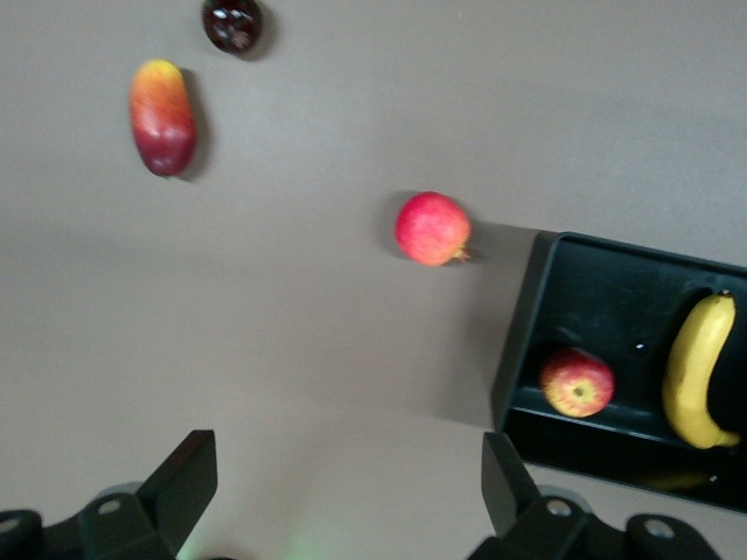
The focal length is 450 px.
1. Using screen coordinates where y increases downward, is the dy needed to move a cursor from the pinkish-red fruit at x=432, y=228 to the banana negative or positive?
Positive.
2. If you scatter-plot the objects' pixel coordinates on matplotlib's default y-up axes without inverting them, which of the banana or the pinkish-red fruit at x=432, y=228 is plotted higher?
The banana.
3. Which way should I slide the picture under the crop box to centre the banana, left or right?
Left.
4. Which direction, left or right, would the banana need to go to end up on the other side of the pinkish-red fruit at x=432, y=228 as seen by the camera?
Left.
5. Which direction, left or right as seen in the image, should the pinkish-red fruit at x=432, y=228 be nudged to get it farther from the apple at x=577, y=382?
Left.
